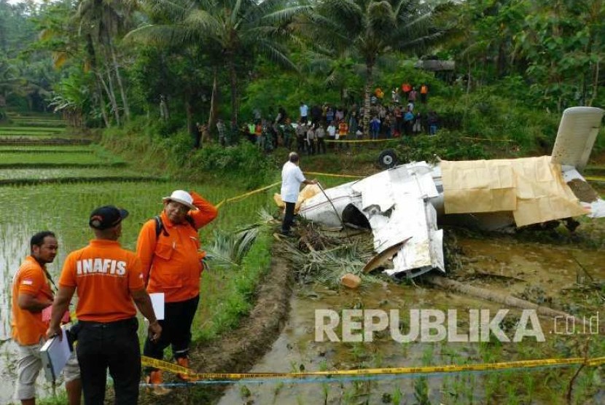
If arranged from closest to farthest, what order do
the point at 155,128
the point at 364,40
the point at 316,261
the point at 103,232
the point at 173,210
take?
the point at 103,232 < the point at 173,210 < the point at 316,261 < the point at 364,40 < the point at 155,128

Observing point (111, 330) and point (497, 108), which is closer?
point (111, 330)

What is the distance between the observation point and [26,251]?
9.66 metres

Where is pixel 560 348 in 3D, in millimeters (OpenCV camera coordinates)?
(2570, 1454, 5340)

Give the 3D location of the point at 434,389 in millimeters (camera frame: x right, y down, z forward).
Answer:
(1129, 1604, 4605)

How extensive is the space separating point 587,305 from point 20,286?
245 inches

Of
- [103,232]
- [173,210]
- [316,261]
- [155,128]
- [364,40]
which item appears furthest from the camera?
[155,128]

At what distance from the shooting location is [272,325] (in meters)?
5.89

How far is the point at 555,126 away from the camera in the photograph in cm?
1945

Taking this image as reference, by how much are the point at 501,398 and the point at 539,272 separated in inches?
155

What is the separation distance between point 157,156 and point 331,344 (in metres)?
17.3

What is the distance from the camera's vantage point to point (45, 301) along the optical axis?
3.76 m

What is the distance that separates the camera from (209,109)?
22.9 meters

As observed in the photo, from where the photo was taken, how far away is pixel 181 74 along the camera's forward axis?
20.7 meters

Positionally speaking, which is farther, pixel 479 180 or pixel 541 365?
pixel 479 180

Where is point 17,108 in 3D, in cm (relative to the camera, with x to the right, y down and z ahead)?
(-2807, -929, 5281)

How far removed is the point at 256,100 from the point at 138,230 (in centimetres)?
1174

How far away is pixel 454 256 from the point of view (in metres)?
8.27

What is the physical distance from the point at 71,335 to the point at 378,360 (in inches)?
109

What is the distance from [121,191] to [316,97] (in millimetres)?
9364

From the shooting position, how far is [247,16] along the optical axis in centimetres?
1817

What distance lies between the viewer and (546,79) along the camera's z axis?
17.6 m

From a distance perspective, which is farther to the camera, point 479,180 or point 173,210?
point 479,180
